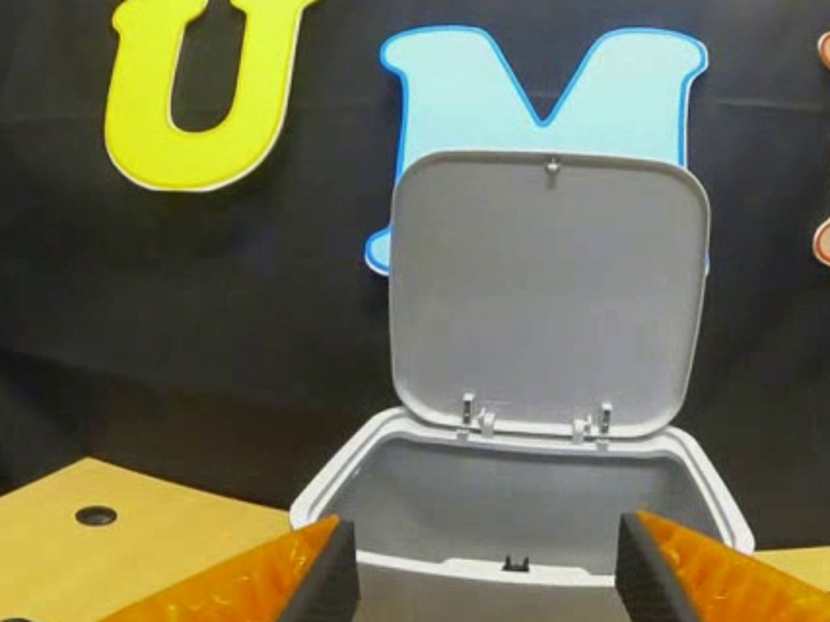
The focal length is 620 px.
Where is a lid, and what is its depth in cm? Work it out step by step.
Location: (545, 308)
Edges: (392, 287), (700, 299)
Size in pixels = sqrt((700 - 392)^2 + (299 - 287)^2) = 308 px
True size ≈ 19.2 cm
Depth = focal length * true size / size in pixels = 620 * 19.2 / 308 = 38.6 cm
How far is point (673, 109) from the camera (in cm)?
57.6
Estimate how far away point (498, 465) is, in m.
0.404
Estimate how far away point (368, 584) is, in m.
0.212
